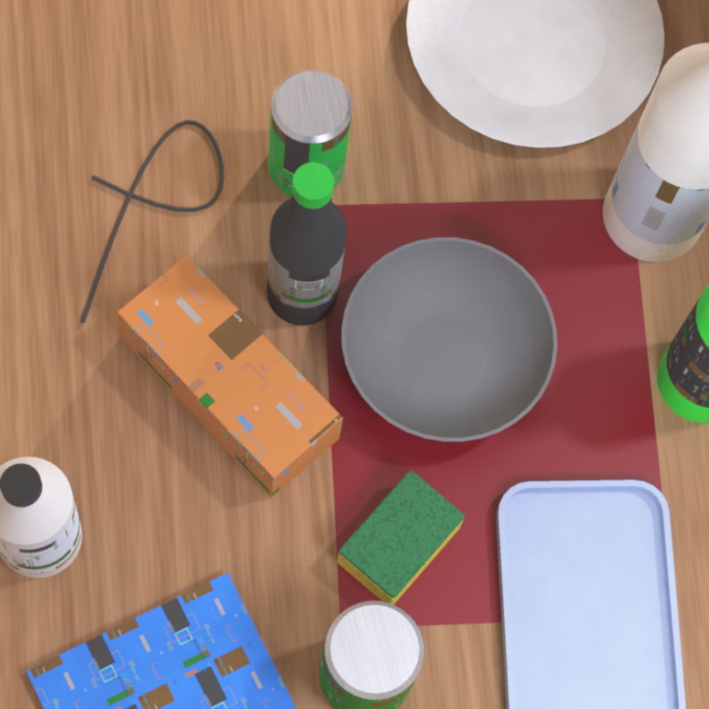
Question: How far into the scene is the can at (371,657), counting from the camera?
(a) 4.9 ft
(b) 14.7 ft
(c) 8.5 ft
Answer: a

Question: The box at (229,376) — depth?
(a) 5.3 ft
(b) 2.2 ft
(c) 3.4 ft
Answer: a

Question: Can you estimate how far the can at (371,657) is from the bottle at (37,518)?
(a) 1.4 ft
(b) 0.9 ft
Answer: b

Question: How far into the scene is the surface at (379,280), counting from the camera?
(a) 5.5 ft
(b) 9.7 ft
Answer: a

